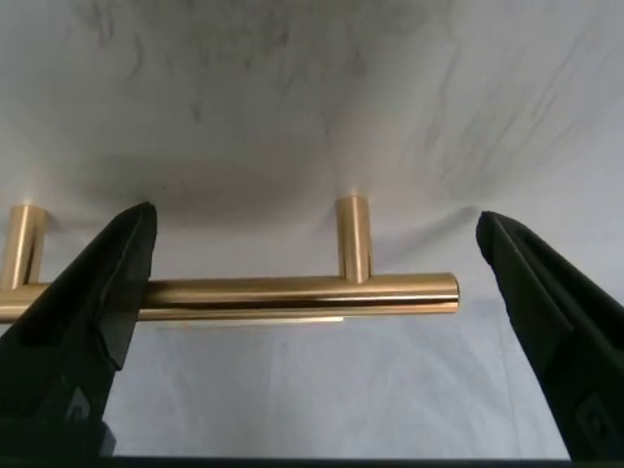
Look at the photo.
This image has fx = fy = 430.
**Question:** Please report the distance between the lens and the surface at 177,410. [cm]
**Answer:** 48.5 cm

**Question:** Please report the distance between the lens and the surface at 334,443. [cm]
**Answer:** 48.6 cm

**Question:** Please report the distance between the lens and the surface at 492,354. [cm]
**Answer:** 52.2 cm

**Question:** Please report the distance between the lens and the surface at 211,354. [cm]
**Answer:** 50.1 cm

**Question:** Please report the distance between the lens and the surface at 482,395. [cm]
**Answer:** 51.1 cm

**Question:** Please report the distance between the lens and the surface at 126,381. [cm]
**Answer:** 48.7 cm

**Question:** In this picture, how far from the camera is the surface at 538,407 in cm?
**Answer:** 51.1 cm

